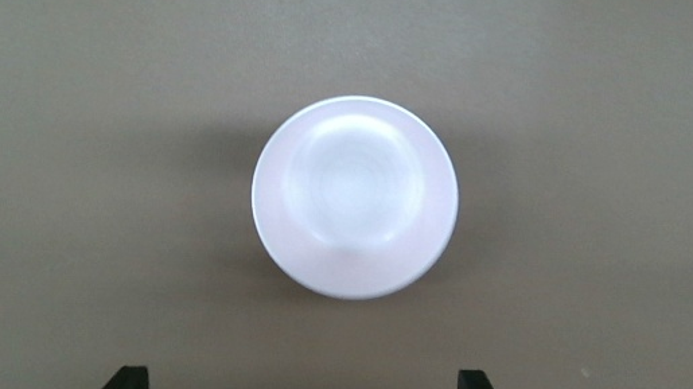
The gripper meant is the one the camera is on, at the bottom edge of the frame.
Prompt: Sighting down the gripper, is the white bowl at [355, 195] within 3 centimetres of that line? Answer yes or no.
Response: No

